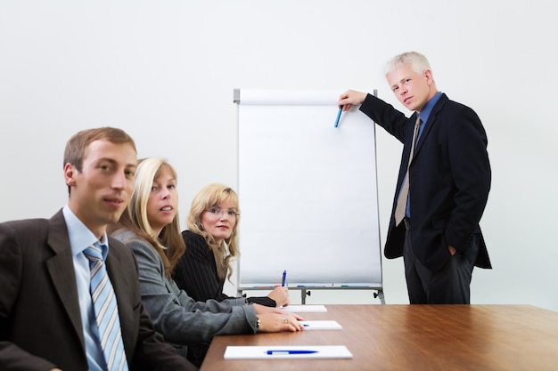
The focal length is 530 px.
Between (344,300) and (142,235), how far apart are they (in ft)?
7.47

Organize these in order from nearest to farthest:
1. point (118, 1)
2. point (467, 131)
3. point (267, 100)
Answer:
point (467, 131)
point (267, 100)
point (118, 1)

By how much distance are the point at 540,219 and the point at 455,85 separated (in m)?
1.07

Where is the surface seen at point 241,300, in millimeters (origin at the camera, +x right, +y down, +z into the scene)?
(-146, 442, 2055)

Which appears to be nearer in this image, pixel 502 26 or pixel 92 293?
pixel 92 293

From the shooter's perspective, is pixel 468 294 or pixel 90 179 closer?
pixel 90 179

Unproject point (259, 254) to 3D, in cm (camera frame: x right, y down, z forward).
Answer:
(-11, 38, 296)

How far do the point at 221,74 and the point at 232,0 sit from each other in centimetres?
52

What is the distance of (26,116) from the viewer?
359cm

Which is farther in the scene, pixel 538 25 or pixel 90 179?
pixel 538 25

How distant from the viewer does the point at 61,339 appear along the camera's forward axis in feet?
3.32

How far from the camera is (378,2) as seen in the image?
12.1 feet

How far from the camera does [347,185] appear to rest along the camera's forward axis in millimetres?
3027

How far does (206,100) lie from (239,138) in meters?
0.70

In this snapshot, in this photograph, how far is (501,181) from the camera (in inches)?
142

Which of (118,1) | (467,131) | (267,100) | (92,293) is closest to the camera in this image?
(92,293)

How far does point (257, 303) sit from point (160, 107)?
1973 millimetres

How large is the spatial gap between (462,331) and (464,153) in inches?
42.8

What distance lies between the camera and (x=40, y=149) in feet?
11.7

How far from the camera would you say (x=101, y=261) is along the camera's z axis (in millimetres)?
1178

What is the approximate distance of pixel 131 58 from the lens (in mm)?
3621

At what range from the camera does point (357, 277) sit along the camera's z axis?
2.95 metres

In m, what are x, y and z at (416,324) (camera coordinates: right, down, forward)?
(0.42, 0.42, 1.63)
